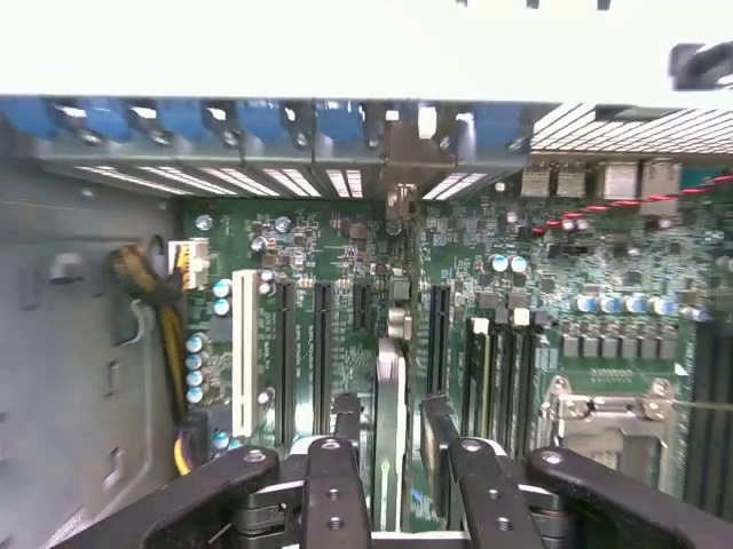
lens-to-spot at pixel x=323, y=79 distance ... 8.8 cm.
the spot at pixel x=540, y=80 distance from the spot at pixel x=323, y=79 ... 4.2 cm.
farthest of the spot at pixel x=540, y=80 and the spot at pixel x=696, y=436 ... The spot at pixel x=696, y=436.
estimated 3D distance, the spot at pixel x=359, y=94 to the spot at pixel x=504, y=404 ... 20.0 cm.
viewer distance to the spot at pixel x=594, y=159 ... 20.7 cm.
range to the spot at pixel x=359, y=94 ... 8.8 cm.
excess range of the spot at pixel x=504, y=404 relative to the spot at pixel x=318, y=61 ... 15.4 cm.
